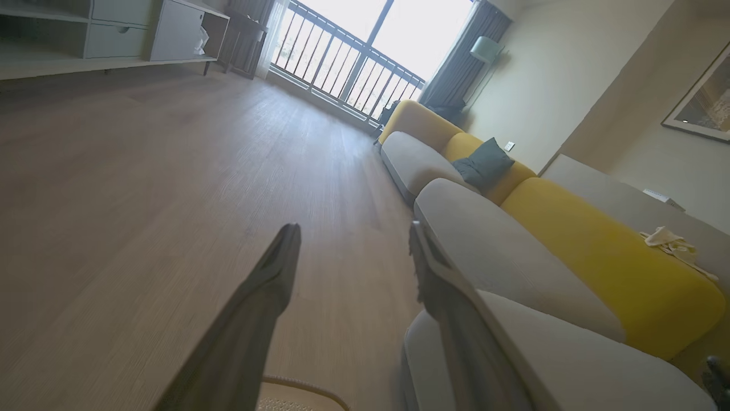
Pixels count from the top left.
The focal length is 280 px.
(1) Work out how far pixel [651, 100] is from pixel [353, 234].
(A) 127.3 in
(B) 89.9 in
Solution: (B)
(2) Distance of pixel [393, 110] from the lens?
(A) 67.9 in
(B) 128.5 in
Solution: (B)
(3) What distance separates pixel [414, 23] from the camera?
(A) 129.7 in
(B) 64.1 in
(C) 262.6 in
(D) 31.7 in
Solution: (A)
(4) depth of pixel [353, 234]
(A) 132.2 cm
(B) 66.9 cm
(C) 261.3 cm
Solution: (A)
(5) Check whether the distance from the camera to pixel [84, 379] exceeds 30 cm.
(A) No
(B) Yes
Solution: (B)
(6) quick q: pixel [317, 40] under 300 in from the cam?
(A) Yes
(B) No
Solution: (A)
